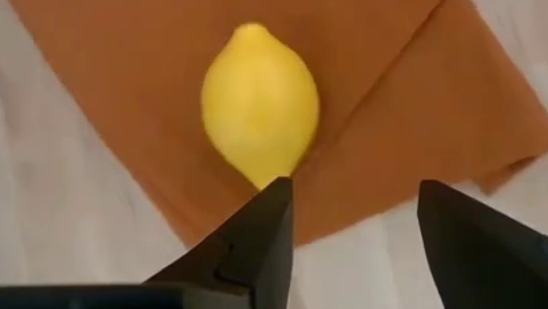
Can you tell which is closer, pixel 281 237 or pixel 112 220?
pixel 281 237

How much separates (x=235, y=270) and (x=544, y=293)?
4.4 cm

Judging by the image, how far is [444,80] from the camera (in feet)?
0.518

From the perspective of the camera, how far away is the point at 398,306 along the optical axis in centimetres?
18.0

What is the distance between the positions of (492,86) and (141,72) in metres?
0.152

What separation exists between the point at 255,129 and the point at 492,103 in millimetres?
87

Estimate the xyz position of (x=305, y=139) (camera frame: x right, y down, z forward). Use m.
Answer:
(0.012, -0.006, 0.163)

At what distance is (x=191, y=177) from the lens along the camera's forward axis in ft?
0.644

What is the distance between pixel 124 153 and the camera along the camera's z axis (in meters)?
0.204

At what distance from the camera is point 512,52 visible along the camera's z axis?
15.3 cm

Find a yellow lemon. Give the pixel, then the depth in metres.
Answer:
(261,106), 0.154 metres

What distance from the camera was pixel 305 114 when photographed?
0.521ft

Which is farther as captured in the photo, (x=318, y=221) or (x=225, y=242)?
(x=318, y=221)

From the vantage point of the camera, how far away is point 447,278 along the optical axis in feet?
0.297

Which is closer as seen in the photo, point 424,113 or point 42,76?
point 424,113

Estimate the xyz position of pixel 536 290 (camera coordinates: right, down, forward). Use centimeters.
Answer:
(3.8, 2.0, 6.1)

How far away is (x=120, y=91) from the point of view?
0.207 m

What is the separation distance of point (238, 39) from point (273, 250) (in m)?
0.101
